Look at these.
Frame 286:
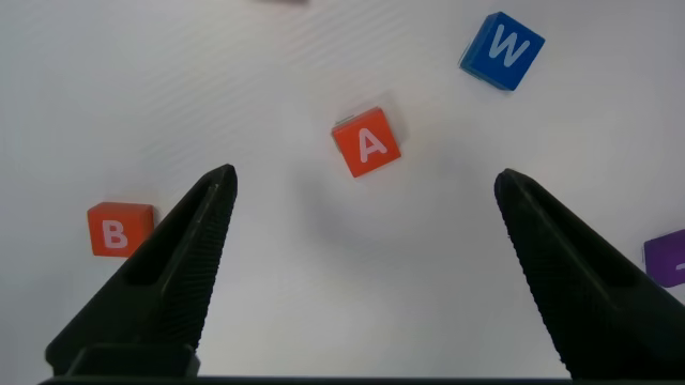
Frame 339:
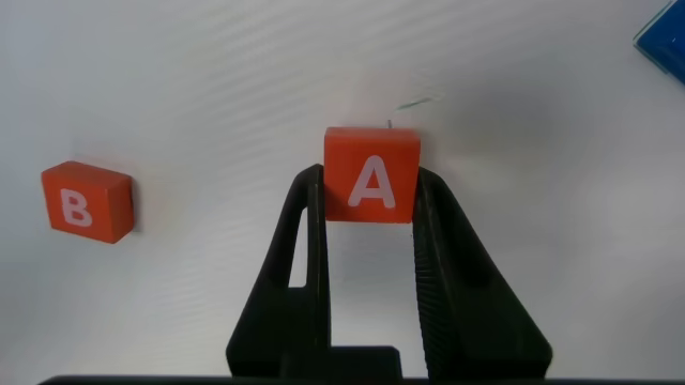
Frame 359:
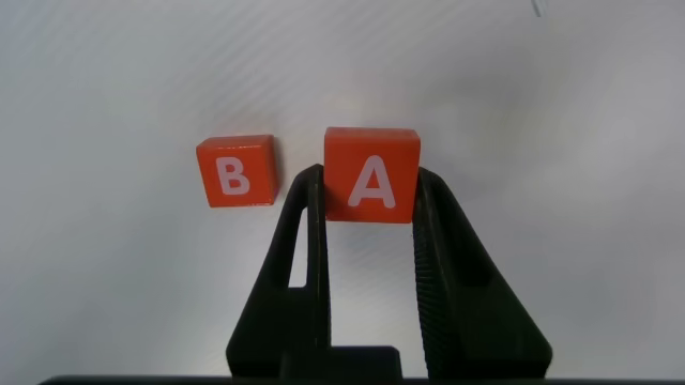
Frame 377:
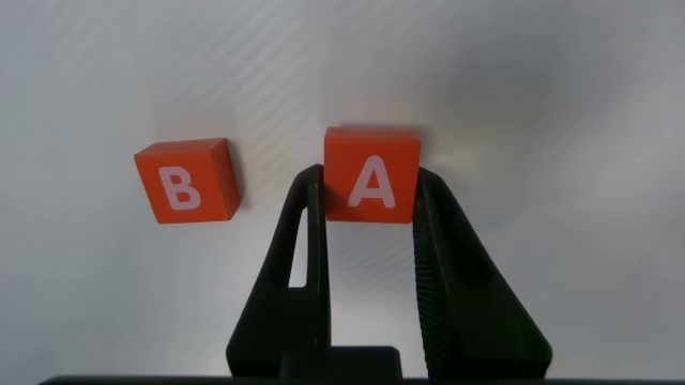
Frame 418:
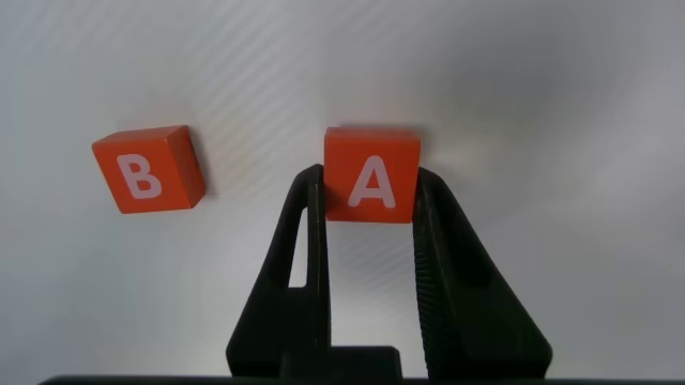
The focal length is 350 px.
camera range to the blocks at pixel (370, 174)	10.9 cm
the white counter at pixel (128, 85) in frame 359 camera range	15.2 cm
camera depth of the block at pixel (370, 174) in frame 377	10.9 cm
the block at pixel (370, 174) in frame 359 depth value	10.9 cm
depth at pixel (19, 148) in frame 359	16.6 cm
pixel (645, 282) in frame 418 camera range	15.2 cm
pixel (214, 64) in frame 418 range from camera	12.2 cm
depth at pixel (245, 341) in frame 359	6.8 cm
